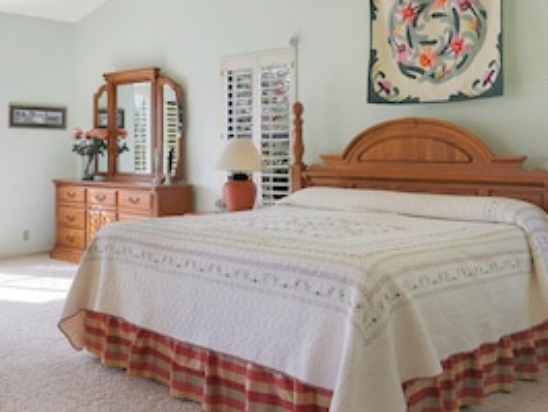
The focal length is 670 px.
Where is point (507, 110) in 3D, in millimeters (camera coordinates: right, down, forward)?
(1461, -609, 4304)

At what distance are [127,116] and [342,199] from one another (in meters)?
3.11

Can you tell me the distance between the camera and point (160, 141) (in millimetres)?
6400

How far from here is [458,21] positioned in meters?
4.39

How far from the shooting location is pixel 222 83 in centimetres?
586

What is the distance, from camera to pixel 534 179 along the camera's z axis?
4010 millimetres

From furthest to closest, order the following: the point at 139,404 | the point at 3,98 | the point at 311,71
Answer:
the point at 3,98, the point at 311,71, the point at 139,404

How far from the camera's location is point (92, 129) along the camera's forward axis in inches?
281

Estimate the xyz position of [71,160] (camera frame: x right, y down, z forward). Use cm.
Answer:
(-230, -52, 743)

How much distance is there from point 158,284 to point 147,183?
10.8 feet

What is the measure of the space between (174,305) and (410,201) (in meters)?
1.69

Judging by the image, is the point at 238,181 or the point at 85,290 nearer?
the point at 85,290

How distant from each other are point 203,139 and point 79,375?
9.96 feet

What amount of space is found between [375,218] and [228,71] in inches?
96.8

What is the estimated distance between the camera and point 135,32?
6.63m

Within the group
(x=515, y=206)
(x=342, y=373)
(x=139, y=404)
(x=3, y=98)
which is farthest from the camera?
(x=3, y=98)

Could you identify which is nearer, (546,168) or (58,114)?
(546,168)

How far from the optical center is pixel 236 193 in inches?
209

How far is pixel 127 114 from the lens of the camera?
22.0 feet

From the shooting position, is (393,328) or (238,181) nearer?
(393,328)

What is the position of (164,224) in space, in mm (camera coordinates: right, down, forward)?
(-593, 94, 3581)

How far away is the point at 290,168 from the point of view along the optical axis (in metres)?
5.28

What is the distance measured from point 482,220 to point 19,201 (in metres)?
5.02
